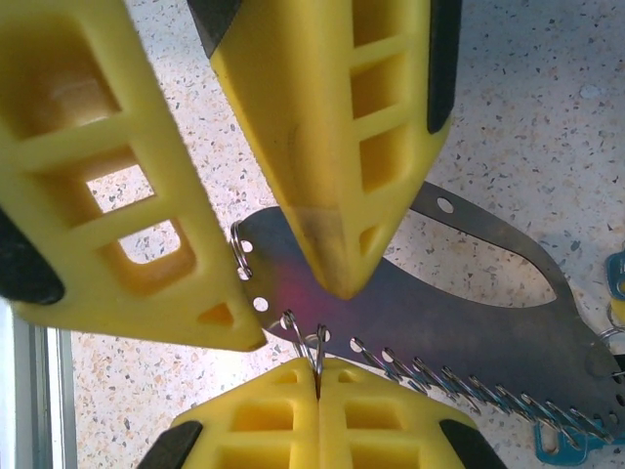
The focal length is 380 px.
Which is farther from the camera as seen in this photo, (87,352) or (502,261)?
(87,352)

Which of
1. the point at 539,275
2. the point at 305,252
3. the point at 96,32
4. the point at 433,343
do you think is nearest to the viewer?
the point at 96,32

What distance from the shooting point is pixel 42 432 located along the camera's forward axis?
20.5 cm

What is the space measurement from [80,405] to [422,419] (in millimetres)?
201

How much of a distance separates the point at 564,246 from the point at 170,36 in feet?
0.79

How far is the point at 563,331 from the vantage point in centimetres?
14.8

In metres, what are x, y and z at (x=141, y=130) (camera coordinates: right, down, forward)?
(-0.019, -0.012, 0.043)

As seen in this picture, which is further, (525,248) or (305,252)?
(525,248)

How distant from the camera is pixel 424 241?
0.18 meters

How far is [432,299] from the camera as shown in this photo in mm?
123

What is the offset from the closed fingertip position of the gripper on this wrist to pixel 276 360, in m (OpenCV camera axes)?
(-0.019, 0.023, 0.088)

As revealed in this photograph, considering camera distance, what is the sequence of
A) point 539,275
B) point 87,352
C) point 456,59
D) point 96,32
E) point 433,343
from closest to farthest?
point 96,32, point 456,59, point 433,343, point 539,275, point 87,352

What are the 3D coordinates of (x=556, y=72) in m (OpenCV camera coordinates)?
(0.114, -0.078, 0.178)

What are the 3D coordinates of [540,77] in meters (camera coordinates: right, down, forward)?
(0.107, -0.076, 0.179)

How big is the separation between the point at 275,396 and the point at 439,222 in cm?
12.3

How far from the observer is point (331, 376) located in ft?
0.26

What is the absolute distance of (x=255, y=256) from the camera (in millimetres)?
100

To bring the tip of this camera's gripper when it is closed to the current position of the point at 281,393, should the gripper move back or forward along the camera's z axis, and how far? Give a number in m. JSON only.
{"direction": "back", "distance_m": 0.020}

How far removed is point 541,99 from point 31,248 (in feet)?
0.67

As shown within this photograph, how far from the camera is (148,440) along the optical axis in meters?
0.19

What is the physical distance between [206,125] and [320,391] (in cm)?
17.6

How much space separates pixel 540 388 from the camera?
124mm

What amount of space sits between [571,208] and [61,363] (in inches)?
10.56

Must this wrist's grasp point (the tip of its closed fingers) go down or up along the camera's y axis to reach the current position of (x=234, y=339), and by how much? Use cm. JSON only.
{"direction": "up", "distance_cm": 1.8}

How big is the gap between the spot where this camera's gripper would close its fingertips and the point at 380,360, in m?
0.02

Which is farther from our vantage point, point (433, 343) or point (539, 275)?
point (539, 275)

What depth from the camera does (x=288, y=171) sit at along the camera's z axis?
7.2 cm
